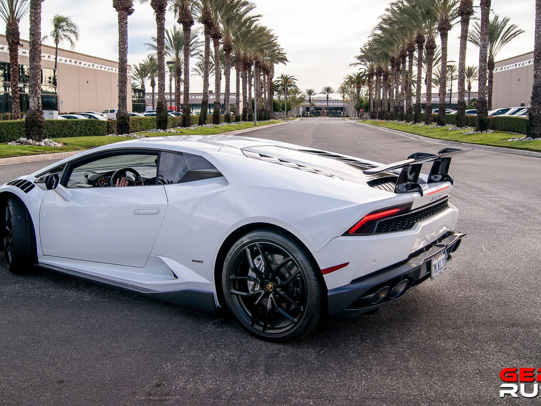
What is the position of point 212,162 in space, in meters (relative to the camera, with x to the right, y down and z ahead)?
(-0.42, -0.30, 3.66)

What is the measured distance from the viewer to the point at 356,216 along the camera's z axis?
299cm

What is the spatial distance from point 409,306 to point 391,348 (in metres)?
0.79

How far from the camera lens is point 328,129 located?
45573 mm

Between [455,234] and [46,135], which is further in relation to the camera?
[46,135]

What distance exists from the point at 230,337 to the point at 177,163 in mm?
1358

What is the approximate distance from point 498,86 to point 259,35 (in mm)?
37934

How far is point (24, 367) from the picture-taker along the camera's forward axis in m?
3.06

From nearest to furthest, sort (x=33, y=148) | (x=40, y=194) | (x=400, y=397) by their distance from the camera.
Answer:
(x=400, y=397), (x=40, y=194), (x=33, y=148)

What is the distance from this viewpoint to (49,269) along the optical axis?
4505 millimetres

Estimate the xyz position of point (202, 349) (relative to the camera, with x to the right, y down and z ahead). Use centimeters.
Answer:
(-44, 95, 326)

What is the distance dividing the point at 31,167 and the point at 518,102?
66.4 m

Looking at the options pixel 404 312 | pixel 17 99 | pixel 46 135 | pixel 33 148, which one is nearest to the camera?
pixel 404 312

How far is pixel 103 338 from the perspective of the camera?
3.44m

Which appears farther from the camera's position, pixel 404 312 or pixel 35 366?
pixel 404 312

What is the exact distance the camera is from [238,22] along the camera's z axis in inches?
1959

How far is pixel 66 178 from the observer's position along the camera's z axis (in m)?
4.51

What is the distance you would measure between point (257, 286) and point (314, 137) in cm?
2818

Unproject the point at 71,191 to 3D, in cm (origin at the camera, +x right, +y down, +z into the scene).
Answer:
(-171, -10, 435)

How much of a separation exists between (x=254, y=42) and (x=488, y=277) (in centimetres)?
5813

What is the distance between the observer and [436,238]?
143 inches

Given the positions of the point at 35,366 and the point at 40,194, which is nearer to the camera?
the point at 35,366

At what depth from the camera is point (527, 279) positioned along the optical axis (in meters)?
4.53
